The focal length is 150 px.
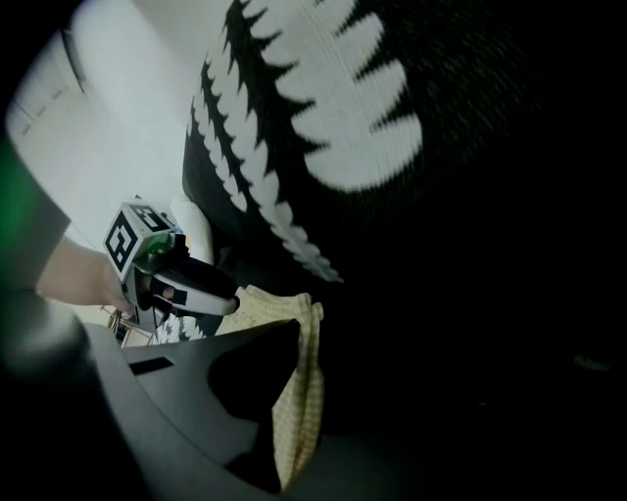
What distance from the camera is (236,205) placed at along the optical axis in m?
0.155

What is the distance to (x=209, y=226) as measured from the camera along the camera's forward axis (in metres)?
0.334

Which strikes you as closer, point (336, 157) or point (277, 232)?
point (336, 157)

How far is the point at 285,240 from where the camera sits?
0.132 meters

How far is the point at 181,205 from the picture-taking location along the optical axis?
346 millimetres

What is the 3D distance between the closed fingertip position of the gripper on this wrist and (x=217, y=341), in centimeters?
6.5

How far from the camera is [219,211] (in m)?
0.216

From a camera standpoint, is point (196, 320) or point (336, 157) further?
point (196, 320)

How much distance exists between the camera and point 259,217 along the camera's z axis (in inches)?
5.23

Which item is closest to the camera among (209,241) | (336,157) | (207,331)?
(336,157)

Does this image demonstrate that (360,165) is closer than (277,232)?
Yes

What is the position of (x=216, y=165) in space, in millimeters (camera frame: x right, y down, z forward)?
(-104, -86, 127)

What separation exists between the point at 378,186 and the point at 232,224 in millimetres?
223

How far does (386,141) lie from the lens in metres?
0.040

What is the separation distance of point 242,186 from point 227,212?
0.100 meters

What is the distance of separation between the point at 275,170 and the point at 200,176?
0.200 m

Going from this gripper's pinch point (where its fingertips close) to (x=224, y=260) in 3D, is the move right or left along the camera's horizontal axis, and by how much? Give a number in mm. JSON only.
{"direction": "left", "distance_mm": 218}

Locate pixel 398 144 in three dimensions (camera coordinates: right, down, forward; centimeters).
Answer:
(2.7, -3.4, 3.9)

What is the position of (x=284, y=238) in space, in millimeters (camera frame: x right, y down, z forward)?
(-27, -9, 130)

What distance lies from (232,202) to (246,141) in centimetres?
9.5

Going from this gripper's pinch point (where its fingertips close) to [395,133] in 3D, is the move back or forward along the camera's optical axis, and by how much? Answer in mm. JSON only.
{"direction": "back", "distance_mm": 70}

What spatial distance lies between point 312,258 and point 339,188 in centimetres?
7.9

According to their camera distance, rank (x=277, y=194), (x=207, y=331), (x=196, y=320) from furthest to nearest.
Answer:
(x=196, y=320), (x=207, y=331), (x=277, y=194)

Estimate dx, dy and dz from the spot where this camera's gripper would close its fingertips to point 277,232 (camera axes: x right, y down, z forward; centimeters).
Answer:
(-2.6, -6.7, 2.2)

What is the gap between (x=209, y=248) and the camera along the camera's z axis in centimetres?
35.3

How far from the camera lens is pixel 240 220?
0.178 meters

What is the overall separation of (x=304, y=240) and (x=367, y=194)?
6.6 centimetres
